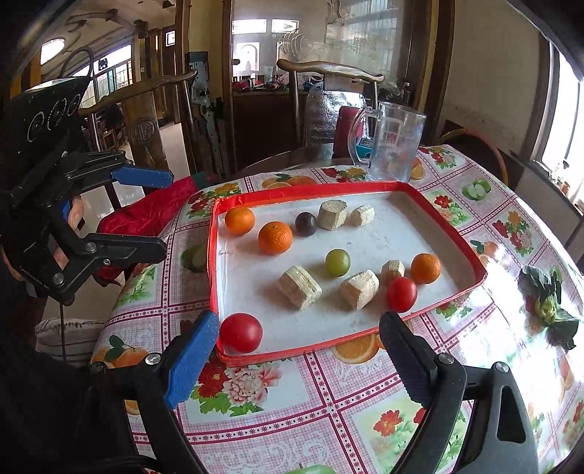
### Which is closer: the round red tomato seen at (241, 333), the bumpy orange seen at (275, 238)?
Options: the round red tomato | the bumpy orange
the round red tomato

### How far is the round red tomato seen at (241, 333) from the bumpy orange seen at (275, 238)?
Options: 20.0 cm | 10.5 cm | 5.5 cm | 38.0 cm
10.5 cm

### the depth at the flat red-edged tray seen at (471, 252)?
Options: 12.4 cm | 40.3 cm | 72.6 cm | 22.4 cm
22.4 cm

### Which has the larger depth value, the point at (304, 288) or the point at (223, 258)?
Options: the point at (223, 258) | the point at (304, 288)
the point at (223, 258)

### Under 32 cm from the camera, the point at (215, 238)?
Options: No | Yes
Yes

